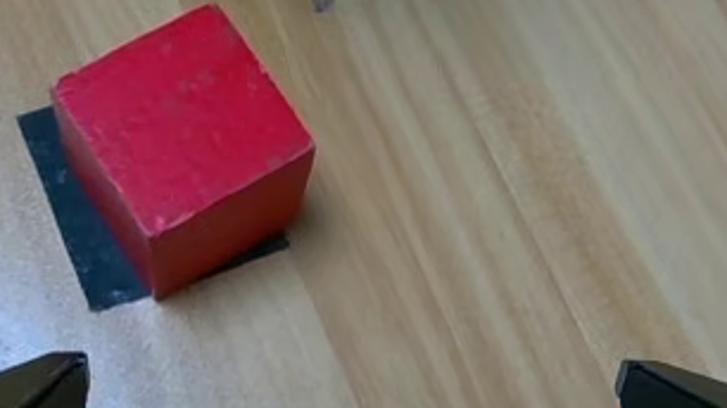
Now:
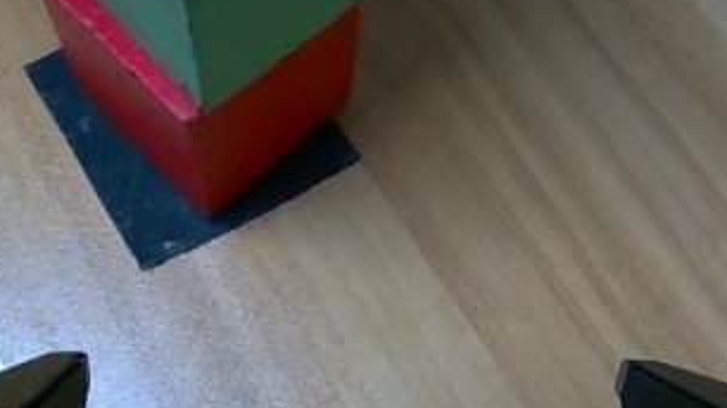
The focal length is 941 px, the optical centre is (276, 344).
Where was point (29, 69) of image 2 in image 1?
[21, 120]
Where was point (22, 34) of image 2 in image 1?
[20, 87]
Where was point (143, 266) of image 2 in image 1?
[92, 308]
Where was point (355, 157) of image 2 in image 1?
[284, 244]
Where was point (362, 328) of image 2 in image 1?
[267, 389]
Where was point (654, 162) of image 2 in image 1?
[527, 290]
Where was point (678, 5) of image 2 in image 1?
[570, 162]
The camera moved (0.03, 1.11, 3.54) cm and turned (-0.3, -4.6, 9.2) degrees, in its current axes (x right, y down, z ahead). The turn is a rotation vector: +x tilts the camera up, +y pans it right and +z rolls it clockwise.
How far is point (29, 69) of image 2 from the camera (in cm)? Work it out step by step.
In image 1: (21, 120)
Lens distortion: small
With the camera's turn undone = (21, 120) rotated by (0.3, 4.6, -9.2) degrees = (68, 156)
Parallax in y = 156 - 69 = 87 px
Pixels from centre = 156 - 344 = -188 px
Depth = (focal length * move down - pixels from centre * move ahead) / parallax = (941 * 1.11 - (-188) * 3.54) / 87 = (1044.51 - (-665.52)) / 87 = 1710.03 / 87 = 19.7 cm
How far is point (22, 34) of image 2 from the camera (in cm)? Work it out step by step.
In image 1: (20, 87)
Lens distortion: small
With the camera's turn undone = (20, 87) rotated by (0.3, 4.6, -9.2) degrees = (62, 124)
Parallax in y = 124 - 34 = 90 px
Pixels from centre = 124 - 344 = -220 px
Depth = (focal length * move down - pixels from centre * move ahead) / parallax = (941 * 1.11 - (-220) * 3.54) / 90 = (1044.51 - (-778.8)) / 90 = 1823.31 / 90 = 20.3 cm
